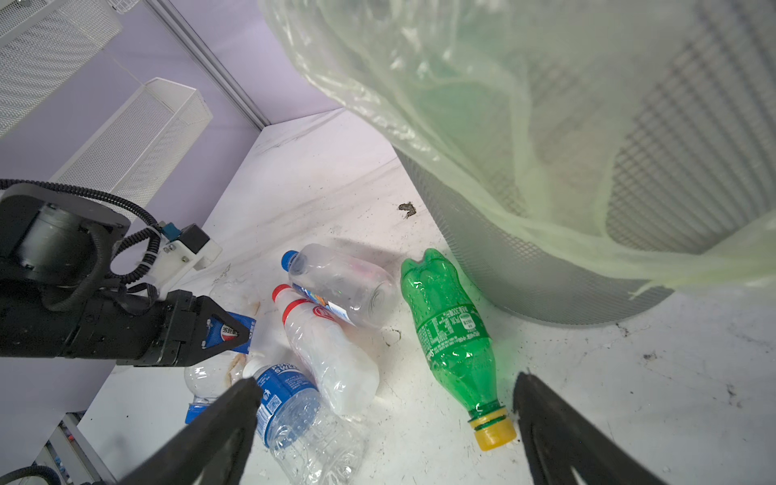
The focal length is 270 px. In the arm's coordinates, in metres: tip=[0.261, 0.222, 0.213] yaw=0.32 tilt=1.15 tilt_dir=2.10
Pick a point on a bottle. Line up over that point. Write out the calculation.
Bottle: pixel (454, 337)
Where the gripper would land: (472, 426)
Error right in the image ≈ 0.001 m
Error up in the image ≈ 0.057 m
Image right, in the arm's axes = (cos(yaw), sin(yaw)) = (cos(0.32), sin(0.32)) = (0.949, 0.315)
Image up, in the arm's axes = (-sin(yaw), cos(yaw)) = (-0.315, 0.949)
Move = error right × image right + error up × image up = 0.001 × (0.949, 0.315) + 0.057 × (-0.315, 0.949) = (-0.017, 0.054) m
New position = tip + move = (0.261, 0.222) + (-0.017, 0.054) = (0.244, 0.276) m
Length of the move = √((-0.017)² + 0.054²) = 0.057 m
Lined up before the move (within 0.02 m)? 0.057 ≥ 0.02, so no
